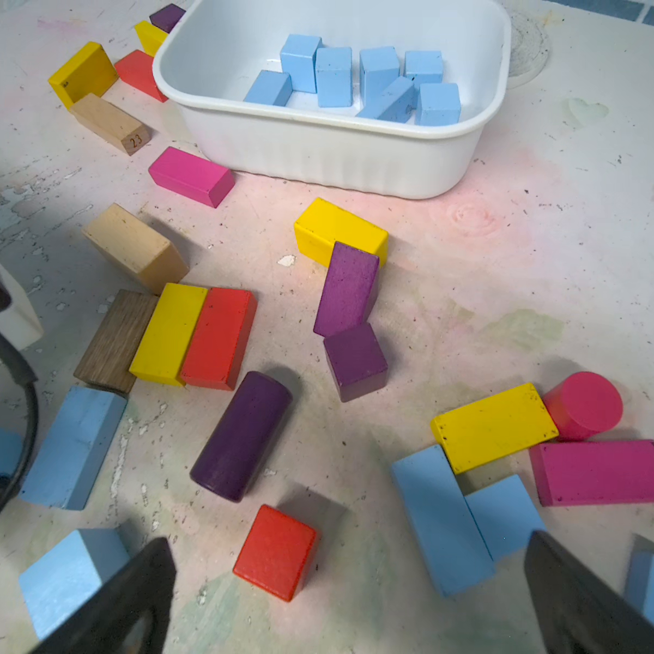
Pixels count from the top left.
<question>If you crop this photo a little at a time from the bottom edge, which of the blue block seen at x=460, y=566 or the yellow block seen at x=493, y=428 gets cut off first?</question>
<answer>the blue block</answer>
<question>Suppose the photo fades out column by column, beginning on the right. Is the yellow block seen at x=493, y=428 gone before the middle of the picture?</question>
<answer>yes</answer>
